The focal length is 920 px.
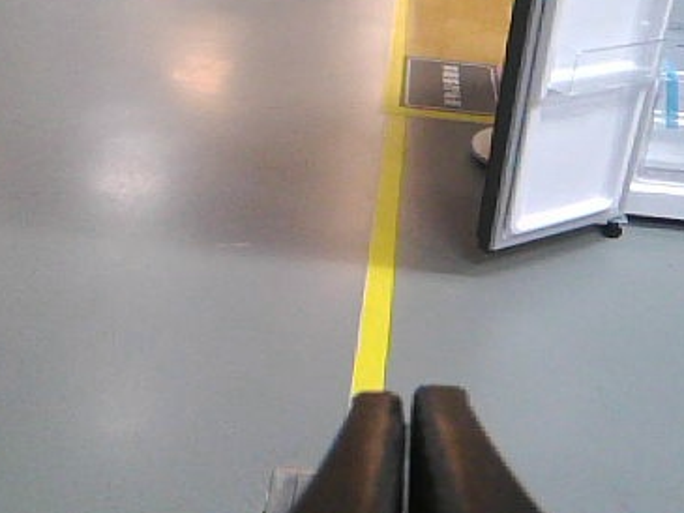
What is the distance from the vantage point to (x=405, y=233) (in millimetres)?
1998

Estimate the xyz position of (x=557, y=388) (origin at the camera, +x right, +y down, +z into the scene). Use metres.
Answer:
(0.366, 0.225, 1.572)

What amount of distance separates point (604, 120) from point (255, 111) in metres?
1.036

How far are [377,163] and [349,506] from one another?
220.8 cm

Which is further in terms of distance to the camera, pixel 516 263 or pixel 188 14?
pixel 188 14

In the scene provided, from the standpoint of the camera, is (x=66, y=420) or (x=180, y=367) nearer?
(x=66, y=420)

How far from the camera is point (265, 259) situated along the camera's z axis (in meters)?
1.875

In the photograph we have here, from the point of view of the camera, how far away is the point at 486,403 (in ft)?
5.015

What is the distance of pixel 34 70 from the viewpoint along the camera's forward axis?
2.673m

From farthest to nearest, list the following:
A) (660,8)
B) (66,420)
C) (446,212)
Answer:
(446,212) → (660,8) → (66,420)

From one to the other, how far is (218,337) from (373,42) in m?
1.730

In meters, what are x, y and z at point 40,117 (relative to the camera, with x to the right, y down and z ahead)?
(-0.765, -0.357, 2.404)

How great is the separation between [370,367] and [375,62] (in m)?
1.552

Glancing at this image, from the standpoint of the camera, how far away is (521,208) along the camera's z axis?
182.6 centimetres

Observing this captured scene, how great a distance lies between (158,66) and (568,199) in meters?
1.414

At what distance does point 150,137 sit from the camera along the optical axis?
233.1 cm

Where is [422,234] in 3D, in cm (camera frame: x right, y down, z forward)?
(17.4, -4.6, 199.4)

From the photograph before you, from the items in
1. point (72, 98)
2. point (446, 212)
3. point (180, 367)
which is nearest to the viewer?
point (180, 367)

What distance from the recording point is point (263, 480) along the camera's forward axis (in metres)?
1.366

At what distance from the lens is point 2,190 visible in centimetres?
205.6

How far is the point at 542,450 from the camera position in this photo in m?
1.442

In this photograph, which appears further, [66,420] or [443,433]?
[66,420]

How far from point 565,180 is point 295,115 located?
3.003 ft
